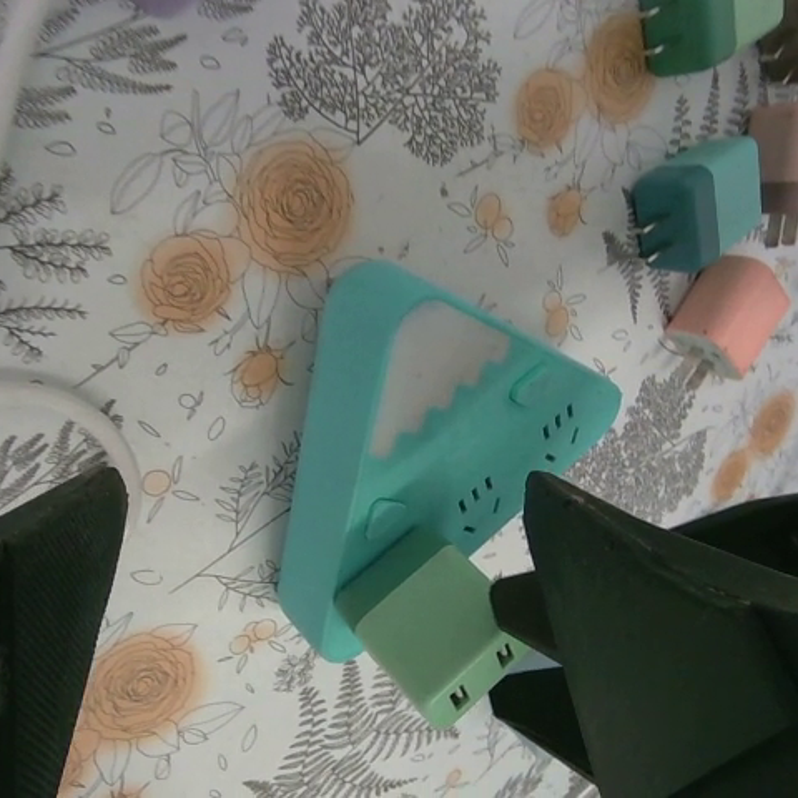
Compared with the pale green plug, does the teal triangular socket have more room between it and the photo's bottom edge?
yes
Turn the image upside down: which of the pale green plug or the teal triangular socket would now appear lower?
the teal triangular socket
